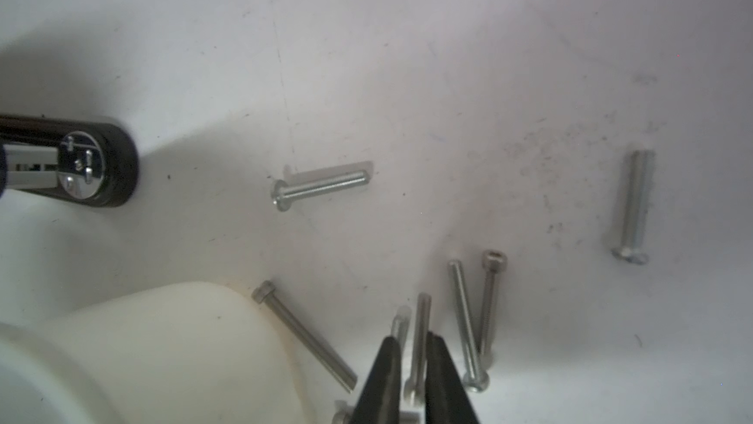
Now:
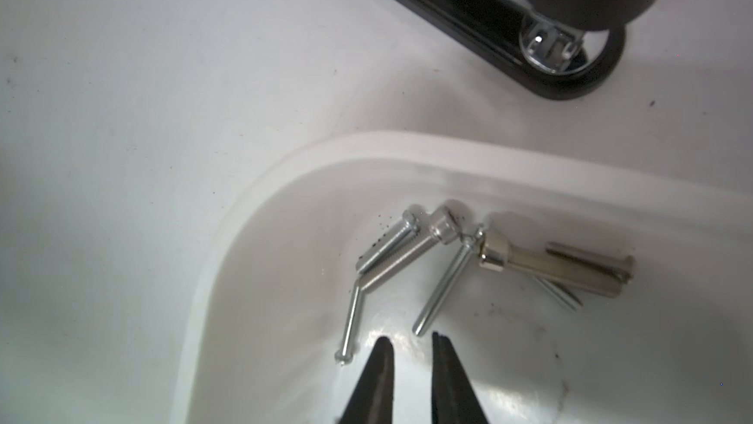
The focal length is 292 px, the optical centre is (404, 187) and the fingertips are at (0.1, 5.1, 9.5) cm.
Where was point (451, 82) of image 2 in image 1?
[66, 222]
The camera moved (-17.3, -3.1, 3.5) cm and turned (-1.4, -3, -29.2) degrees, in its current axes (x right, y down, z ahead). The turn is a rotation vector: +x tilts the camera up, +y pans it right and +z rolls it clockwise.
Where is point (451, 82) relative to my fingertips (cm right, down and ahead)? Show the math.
Same point in image 1: (66, 222)
Lens distortion: small
With the camera's turn undone = (66, 222) rotated by (1.4, 3, 29.2) degrees = (124, 57)
Parallax in x = 124 − 451 = -327 px
Pixels from centre = 124 − 404 = -280 px
Depth = (focal length × move right − pixels from centre × move ahead) ÷ parallax = (292 × (-17.3) − (-280) × 3.5) ÷ (-327) = (-5051.6 − (-980)) ÷ (-327) = -4071.6 ÷ (-327) = 12.5 cm
Right of the camera ≈ 2.0 cm
Down from the camera ≈ -4.1 cm
Offset = (right, down, depth) − fingertips = (2.0, -4.1, 12.5) − (0.1, 5.1, 9.5) = (1.9, -9.2, 3.0) cm
Would closing now pinch that exact spot? no
